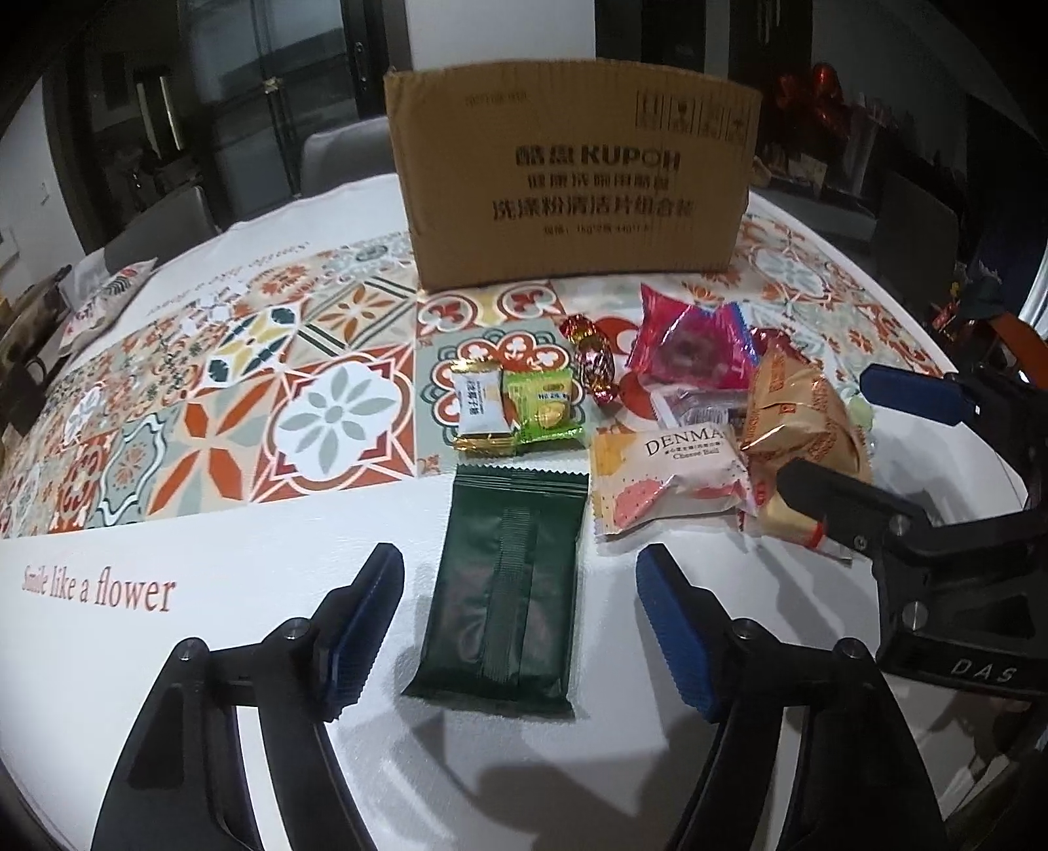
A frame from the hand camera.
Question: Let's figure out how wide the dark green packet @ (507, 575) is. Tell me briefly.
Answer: Something like 4.8 cm.

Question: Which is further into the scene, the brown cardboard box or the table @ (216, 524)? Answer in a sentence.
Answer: My answer is the brown cardboard box.

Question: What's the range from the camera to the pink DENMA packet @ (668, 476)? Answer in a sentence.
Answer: It's roughly 13.1 cm from the lens.

